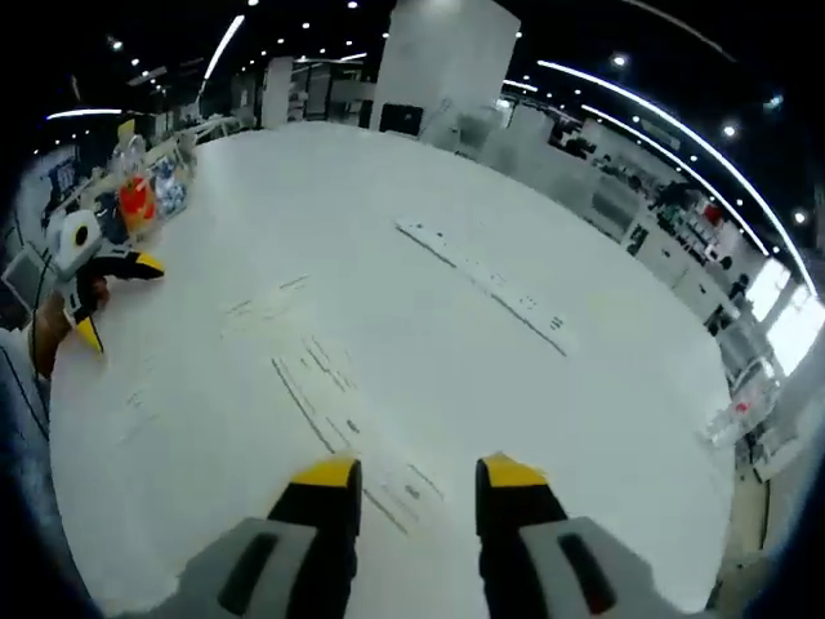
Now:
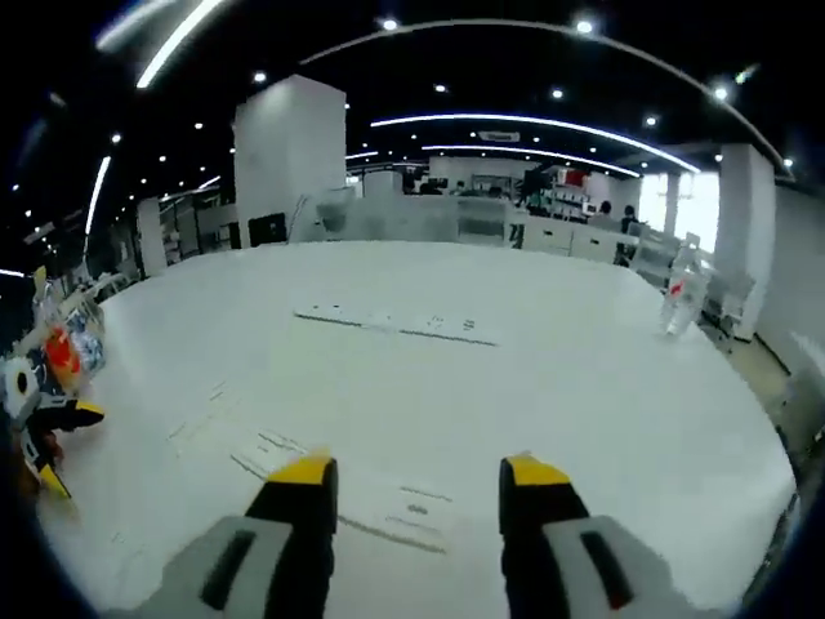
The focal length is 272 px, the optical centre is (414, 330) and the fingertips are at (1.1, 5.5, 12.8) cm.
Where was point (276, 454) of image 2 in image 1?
[318, 378]
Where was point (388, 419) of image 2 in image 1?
[438, 388]
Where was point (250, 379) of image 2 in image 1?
[324, 282]
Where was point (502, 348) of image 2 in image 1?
[571, 363]
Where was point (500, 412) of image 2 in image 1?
[536, 431]
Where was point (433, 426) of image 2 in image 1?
[473, 415]
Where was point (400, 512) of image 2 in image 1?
[400, 490]
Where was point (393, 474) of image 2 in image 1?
[413, 447]
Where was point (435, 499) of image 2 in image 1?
[426, 484]
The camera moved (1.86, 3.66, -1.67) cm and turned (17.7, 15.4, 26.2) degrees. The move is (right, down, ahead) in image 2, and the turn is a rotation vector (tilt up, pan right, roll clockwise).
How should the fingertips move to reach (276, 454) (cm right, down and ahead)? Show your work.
Same point in image 1: (318, 378)
Lens distortion: too large to triangulate
Depth by eye ≈ 17.3 cm
Right of the camera ≈ -10.6 cm
Down from the camera ≈ 9.5 cm
From the fingertips = (right, down, depth) − fingertips = (-10.6, 9.5, 17.3) − (1.1, 5.5, 12.8) = (-11.7, 4.0, 4.5) cm
Between the fingers? no
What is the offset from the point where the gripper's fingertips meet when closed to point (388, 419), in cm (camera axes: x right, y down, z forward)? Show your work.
Same point in image 1: (438, 388)
Lens distortion: small
With the camera's turn undone = (438, 388) rotated by (-17.7, -15.4, -26.2) degrees = (412, 481)
Shift in y = 481 − 419 = 62 px
Pixels from centre = 481 − 330 = 151 px
Depth = (focal length × move down − pixels from centre × move ahead) ÷ shift = (272 × 3.66 − 151 × (-1.67)) ÷ 62 = (995.52 − (-252.17)) ÷ 62 = 1247.69 ÷ 62 = 20.1 cm
Right of the camera ≈ -2.0 cm
Down from the camera ≈ 6.9 cm
From the fingertips = (right, down, depth) − fingertips = (-2.0, 6.9, 20.1) − (1.1, 5.5, 12.8) = (-3.1, 1.4, 7.3) cm
Between the fingers? no
